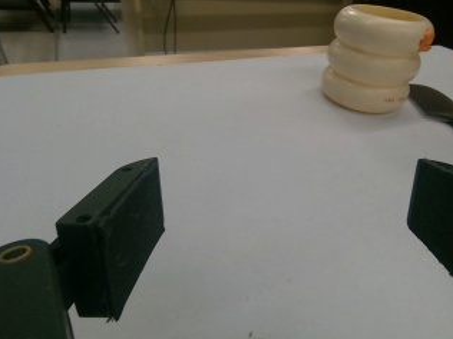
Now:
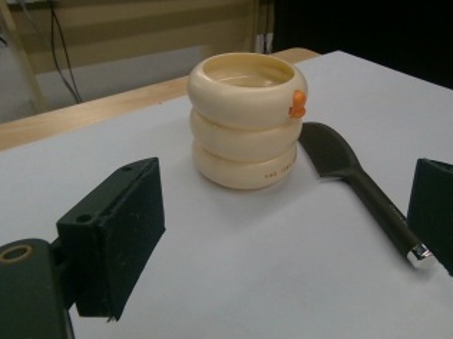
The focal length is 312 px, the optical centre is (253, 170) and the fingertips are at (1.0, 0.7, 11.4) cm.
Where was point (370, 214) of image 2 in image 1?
out of view
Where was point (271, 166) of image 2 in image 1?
[391, 93]
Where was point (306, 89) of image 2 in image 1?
[433, 32]
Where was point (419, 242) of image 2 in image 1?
out of view
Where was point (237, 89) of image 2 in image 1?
[380, 19]
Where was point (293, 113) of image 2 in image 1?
[422, 46]
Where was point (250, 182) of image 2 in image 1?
[370, 104]
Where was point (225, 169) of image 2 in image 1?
[352, 90]
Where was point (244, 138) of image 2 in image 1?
[375, 63]
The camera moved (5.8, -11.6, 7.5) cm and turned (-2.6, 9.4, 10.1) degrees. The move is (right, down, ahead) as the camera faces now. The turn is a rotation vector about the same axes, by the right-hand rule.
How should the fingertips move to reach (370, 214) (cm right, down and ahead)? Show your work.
In image 1: out of view, so can't triangulate
Depth ≈ 27.6 cm
Right of the camera = (x − centre x) × depth / focal length = (370 − 253) × 27.6 / 312 = 10.4 cm
Down from the camera = (y − centre y) × depth / focal length = (214 − 170) × 27.6 / 312 = 3.9 cm
Offset = (right, down, depth) − fingertips = (10.4, 3.9, 27.6) − (1.0, 0.7, 11.4) = (9.4, 3.2, 16.2) cm
Between the fingers? no
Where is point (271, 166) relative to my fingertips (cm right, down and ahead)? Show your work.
In image 1: (391, 93)
Lens distortion: small
Corrected for the turn = (391, 93) rotated by (2.6, -9.4, -10.1) degrees = (319, 64)
Shift in y = 64 − 166 = -102 px
Pixels from centre = 64 − 170 = -106 px
Depth = (focal length × move down − pixels from centre × move ahead) / shift = (312 × (-11.6) − (-106) × 7.5) / (-102) = (-3619.2 − (-795)) / (-102) = -2824.2 / (-102) = 27.7 cm
Right of the camera = (x − centre x) × depth / focal length = (271 − 253) × 27.7 / 312 = 1.6 cm
Down from the camera = (y − centre y) × depth / focal length = (166 − 170) × 27.7 / 312 = -0.4 cm
Offset = (right, down, depth) − fingertips = (1.6, -0.4, 27.7) − (1.0, 0.7, 11.4) = (0.6, -1.1, 16.3) cm
Between the fingers? no
